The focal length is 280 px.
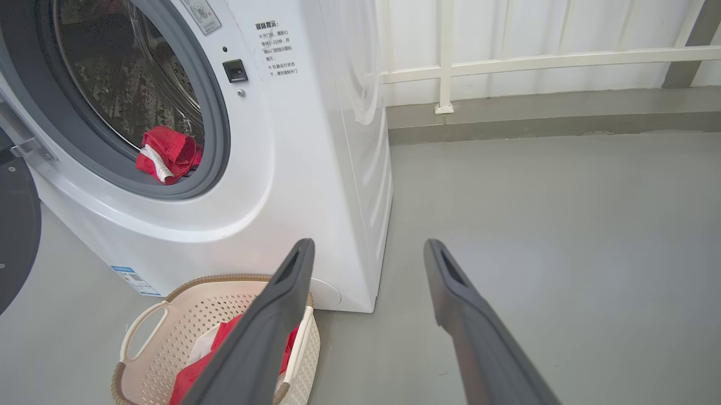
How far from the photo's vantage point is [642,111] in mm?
877

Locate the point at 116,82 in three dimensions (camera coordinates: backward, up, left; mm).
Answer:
(-554, 299, 504)

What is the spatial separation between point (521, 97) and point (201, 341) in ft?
4.504

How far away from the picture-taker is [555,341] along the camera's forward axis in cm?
46.0

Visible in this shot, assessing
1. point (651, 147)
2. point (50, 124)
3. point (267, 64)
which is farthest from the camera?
point (651, 147)

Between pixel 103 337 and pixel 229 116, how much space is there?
2.172 ft

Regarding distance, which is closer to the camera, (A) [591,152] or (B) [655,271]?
(B) [655,271]

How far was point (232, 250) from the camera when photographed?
463 mm

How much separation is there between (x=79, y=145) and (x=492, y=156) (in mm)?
1034

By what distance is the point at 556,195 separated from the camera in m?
0.734

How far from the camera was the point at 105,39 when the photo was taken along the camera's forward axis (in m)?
0.525

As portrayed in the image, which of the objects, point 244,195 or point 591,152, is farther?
point 591,152

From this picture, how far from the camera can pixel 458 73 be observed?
1.029 m

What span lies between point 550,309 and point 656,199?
0.478m

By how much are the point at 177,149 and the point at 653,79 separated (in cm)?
161.1

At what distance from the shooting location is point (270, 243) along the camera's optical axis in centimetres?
43.6

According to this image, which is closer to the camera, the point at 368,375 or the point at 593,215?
the point at 368,375

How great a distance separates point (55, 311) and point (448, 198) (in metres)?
1.127

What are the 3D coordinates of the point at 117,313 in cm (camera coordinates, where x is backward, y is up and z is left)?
(-67.2, -21.7, 60.2)

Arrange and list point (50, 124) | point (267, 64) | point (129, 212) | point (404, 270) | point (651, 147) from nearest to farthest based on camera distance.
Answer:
1. point (267, 64)
2. point (50, 124)
3. point (129, 212)
4. point (404, 270)
5. point (651, 147)

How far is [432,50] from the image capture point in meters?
1.031

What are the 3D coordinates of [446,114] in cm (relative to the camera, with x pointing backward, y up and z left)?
(-110.0, 44.8, -34.9)

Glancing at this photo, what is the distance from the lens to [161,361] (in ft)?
1.507
